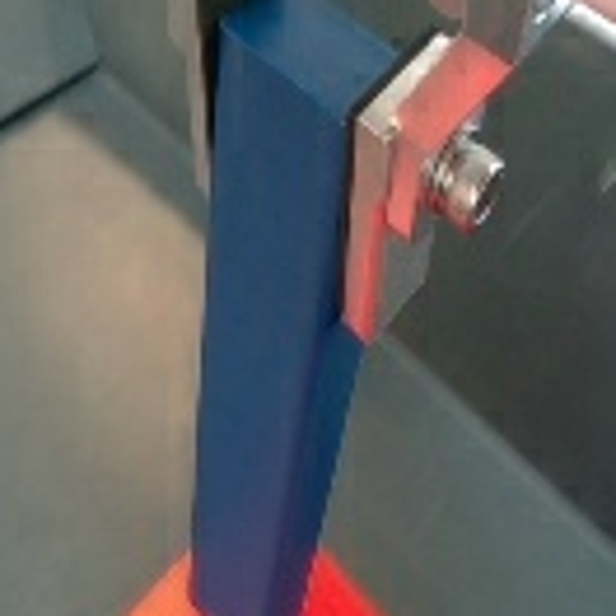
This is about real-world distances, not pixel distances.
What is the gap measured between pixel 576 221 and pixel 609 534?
0.381 ft

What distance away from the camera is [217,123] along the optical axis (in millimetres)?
138

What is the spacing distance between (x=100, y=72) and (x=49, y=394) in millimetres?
211

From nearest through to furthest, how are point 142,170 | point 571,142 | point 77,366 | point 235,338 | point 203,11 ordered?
1. point 203,11
2. point 235,338
3. point 571,142
4. point 77,366
5. point 142,170

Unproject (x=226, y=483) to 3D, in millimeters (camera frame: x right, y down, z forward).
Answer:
(-21, 33, 182)

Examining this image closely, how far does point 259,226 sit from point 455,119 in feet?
0.135

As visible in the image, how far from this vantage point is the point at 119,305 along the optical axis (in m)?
0.398

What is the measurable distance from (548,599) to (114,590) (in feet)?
0.649

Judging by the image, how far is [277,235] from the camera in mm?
139

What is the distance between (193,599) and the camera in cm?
21.8

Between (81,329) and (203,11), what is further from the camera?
(81,329)

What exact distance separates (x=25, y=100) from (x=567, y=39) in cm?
33.1

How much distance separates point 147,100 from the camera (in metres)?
0.482

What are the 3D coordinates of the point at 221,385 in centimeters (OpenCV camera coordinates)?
(-2.0, 1.4, 16.8)

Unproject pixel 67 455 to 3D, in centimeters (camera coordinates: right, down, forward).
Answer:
(-11.7, 5.4, 34.4)

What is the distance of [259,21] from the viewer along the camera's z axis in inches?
5.19

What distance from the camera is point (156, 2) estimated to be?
1.459ft

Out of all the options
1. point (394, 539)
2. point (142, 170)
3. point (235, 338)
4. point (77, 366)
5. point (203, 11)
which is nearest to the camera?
point (203, 11)

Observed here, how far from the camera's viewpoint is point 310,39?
13.0 centimetres

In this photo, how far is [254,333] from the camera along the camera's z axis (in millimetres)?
153

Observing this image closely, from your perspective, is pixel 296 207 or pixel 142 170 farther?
pixel 142 170

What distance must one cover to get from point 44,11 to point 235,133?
0.397 m
